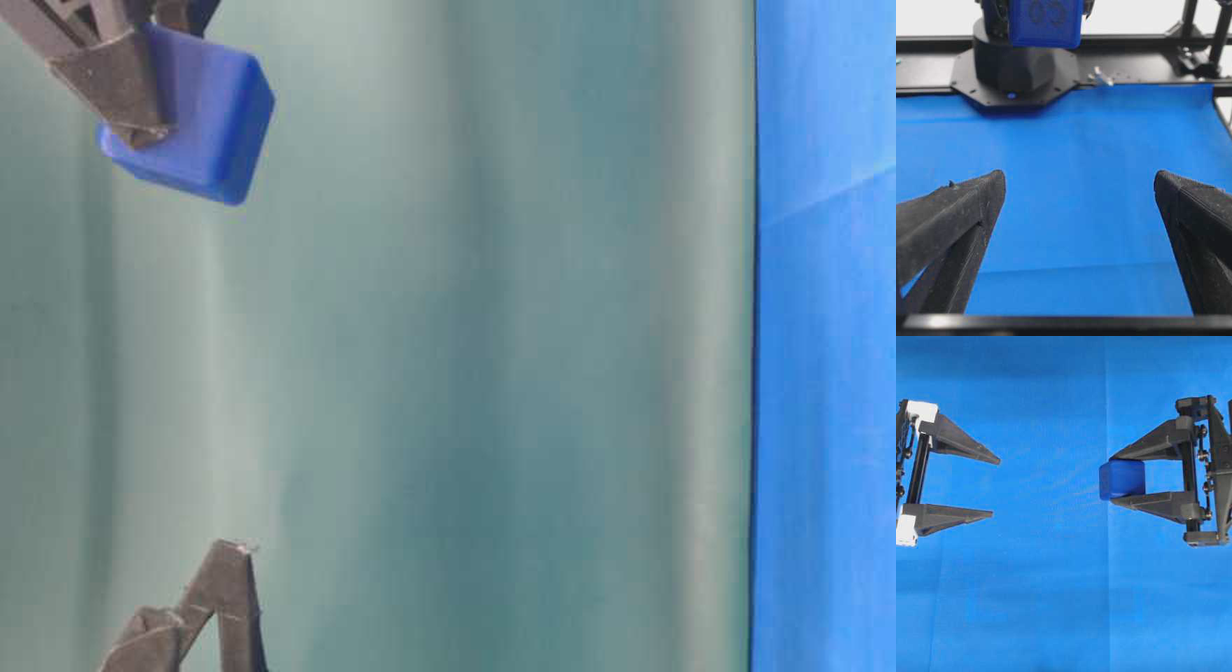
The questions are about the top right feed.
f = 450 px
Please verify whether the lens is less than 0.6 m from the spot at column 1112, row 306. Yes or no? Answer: yes
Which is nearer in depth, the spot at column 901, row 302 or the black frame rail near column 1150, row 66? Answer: The spot at column 901, row 302 is in front.
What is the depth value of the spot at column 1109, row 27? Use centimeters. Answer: Depth: 92 cm.
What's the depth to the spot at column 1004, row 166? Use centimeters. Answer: It's about 60 cm away.
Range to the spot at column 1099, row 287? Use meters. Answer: It's 0.47 m away.
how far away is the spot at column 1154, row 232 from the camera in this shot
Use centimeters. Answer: I'd estimate 53 cm.
